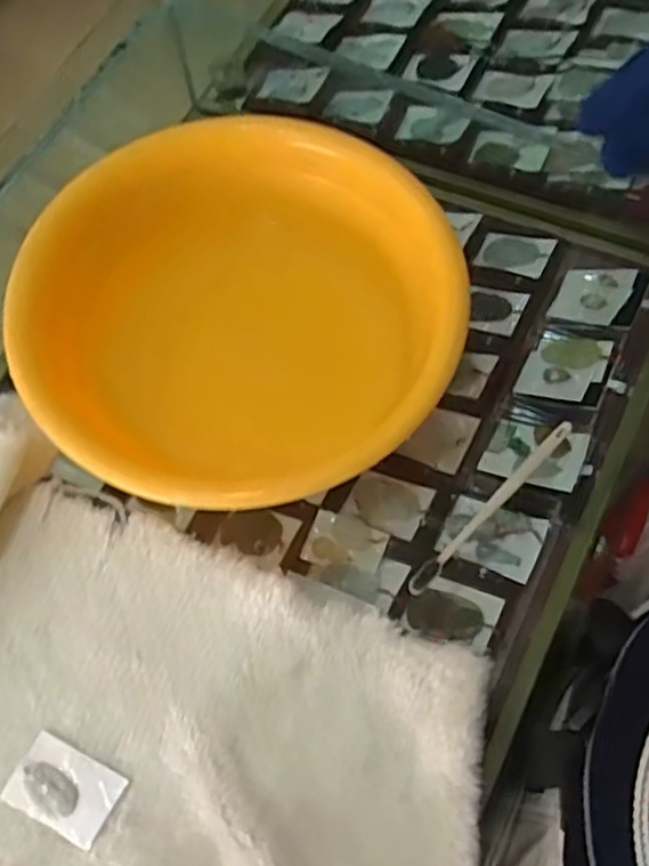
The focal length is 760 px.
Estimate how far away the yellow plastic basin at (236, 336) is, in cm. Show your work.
Opposite edges: (3, 307), (471, 307)
Real size ~ 31.7 cm
Apparent size = 471 - 3 = 468 px
Distance = focal length * real size / apparent size = 760 * 31.7 / 468 = 51.5 cm
